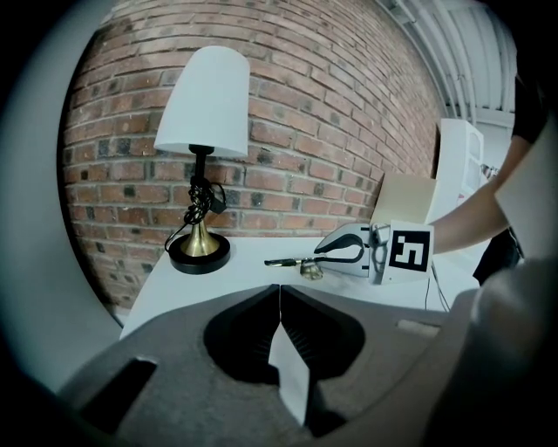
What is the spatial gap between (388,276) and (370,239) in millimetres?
69

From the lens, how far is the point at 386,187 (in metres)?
0.487

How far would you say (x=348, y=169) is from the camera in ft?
1.374

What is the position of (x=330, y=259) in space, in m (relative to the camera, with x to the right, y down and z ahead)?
(0.095, 0.069, 0.229)

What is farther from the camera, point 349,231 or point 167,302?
point 349,231

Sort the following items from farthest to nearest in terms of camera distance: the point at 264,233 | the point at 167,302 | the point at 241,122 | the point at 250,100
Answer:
the point at 264,233 > the point at 250,100 > the point at 241,122 > the point at 167,302

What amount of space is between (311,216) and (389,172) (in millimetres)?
439

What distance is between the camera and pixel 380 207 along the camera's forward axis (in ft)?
1.696

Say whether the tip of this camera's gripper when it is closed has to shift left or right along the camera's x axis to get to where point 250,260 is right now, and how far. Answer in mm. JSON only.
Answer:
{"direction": "left", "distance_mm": 71}

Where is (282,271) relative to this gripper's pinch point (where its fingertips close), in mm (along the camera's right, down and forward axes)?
(0, 52, 157)

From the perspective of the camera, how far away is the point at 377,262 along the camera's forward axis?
0.173 meters

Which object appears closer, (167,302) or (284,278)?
(167,302)

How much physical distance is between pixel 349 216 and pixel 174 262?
0.579m

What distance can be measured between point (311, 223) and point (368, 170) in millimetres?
327

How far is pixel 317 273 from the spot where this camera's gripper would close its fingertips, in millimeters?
168

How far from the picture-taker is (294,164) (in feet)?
1.146

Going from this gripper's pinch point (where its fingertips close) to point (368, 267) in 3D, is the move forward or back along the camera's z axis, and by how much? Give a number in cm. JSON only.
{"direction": "forward", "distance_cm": 7.6}

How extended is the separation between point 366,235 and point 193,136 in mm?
295

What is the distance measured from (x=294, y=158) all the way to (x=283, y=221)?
0.188 metres

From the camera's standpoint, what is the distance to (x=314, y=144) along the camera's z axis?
0.344 m

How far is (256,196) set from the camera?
34.8 cm

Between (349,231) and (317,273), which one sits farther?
(317,273)

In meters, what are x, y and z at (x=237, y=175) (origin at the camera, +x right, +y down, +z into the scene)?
(-0.104, -0.116, 0.312)

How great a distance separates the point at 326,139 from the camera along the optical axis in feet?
1.147

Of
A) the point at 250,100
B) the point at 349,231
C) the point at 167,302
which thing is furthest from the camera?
the point at 250,100

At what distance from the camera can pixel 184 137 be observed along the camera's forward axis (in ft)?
0.401

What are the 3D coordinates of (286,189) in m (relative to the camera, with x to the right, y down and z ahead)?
(0.021, -0.093, 0.370)
